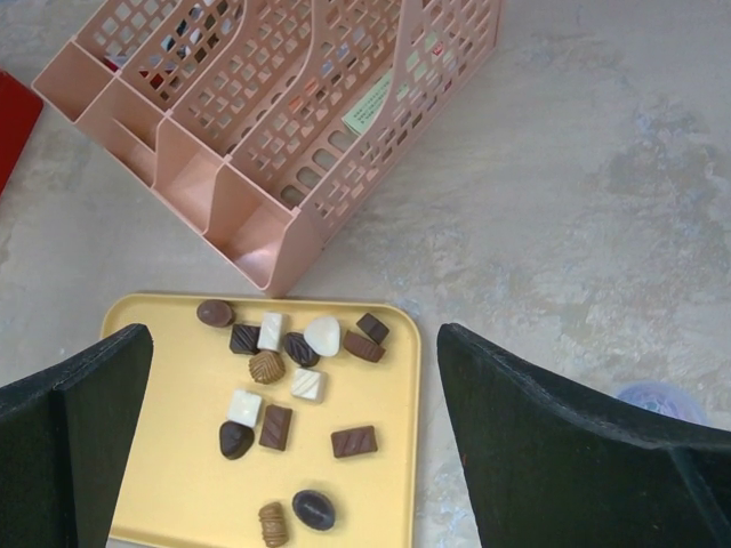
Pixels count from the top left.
Q: Dragging the yellow tray @ x=193, y=497 to the left in the image: away from the centre or toward the centre?
A: away from the centre
Q: Sorting detections by x descending, would the yellow tray @ x=193, y=497 come after or before an object sitting exactly at the image centre?
A: after
